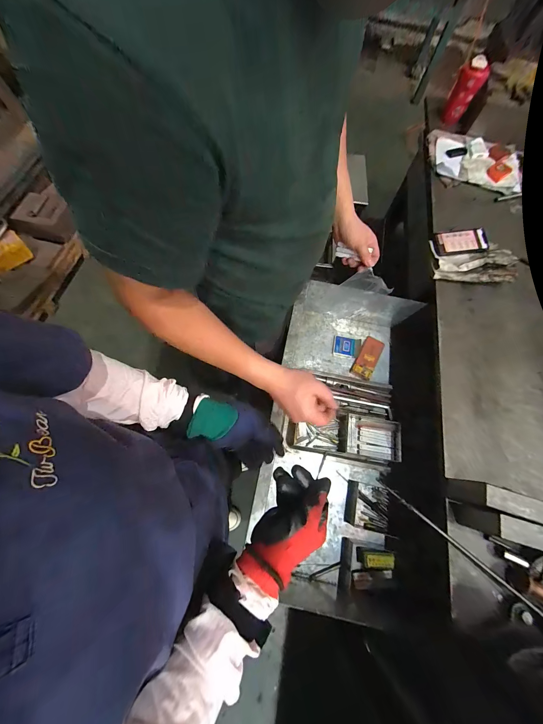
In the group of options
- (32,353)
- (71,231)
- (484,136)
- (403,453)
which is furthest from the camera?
(71,231)

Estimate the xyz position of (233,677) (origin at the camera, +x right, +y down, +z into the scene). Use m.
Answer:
(-0.037, 0.308, 0.252)

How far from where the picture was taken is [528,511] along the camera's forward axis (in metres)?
0.448

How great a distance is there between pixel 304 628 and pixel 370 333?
4.443 ft

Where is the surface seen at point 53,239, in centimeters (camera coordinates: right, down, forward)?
(-117.6, -66.2, 139.1)

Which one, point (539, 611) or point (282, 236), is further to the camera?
point (539, 611)

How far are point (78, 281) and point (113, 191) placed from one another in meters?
1.401

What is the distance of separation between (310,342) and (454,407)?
0.429 metres

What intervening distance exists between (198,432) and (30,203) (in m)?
1.657

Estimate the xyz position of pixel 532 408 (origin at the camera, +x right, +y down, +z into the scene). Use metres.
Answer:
(0.625, 0.112, 0.619)

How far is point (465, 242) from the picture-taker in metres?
0.752

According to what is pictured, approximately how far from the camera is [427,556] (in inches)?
24.47

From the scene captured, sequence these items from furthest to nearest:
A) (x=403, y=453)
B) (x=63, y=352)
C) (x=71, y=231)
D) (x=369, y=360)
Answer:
(x=71, y=231) > (x=369, y=360) > (x=403, y=453) > (x=63, y=352)

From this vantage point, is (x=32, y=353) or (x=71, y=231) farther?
(x=71, y=231)

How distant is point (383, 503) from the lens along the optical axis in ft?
2.277

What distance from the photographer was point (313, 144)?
33.0 cm

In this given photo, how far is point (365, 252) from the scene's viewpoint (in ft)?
1.779

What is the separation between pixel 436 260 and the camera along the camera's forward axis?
740 millimetres

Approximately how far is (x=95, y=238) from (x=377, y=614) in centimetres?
88.4

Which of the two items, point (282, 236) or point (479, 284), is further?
point (479, 284)

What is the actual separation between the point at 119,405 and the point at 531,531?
69.3cm

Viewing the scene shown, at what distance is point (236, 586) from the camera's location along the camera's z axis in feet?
0.927

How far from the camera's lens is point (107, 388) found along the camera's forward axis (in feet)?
1.119
